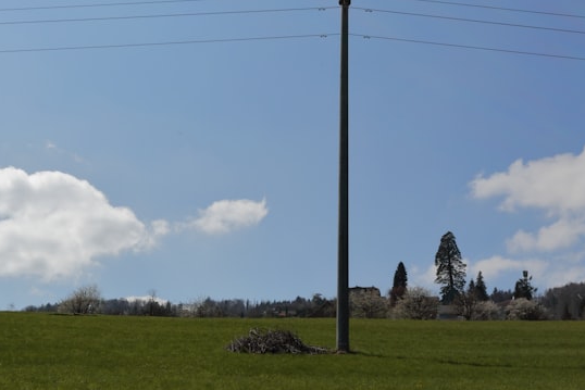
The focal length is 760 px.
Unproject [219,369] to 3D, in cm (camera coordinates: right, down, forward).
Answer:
(-273, 658, 2931)

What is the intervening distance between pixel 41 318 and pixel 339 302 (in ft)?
83.0

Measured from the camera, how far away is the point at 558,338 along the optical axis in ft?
185

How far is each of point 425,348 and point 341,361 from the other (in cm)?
1265

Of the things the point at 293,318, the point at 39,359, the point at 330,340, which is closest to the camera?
the point at 39,359

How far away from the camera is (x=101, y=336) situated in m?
42.4

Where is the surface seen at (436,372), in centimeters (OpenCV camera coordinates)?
(578, 704, 3048)

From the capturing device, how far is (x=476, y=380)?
87.4 feet

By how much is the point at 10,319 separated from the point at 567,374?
3389cm

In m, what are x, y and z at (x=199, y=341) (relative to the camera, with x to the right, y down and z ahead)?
(-4.90, 7.78, 41.33)

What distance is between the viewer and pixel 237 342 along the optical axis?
37.3m

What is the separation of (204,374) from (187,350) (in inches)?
391

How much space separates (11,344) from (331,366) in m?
15.4

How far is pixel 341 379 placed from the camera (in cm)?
2604

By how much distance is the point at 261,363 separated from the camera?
105 feet

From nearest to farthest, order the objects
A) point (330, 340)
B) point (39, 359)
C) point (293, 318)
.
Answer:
point (39, 359) → point (330, 340) → point (293, 318)

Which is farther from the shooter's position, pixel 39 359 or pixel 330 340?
pixel 330 340

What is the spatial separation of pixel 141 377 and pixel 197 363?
649 centimetres

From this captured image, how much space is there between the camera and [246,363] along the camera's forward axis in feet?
104

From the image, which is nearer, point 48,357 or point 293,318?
point 48,357

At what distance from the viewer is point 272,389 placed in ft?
71.4

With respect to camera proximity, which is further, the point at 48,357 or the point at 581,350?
the point at 581,350

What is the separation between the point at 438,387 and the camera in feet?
76.4
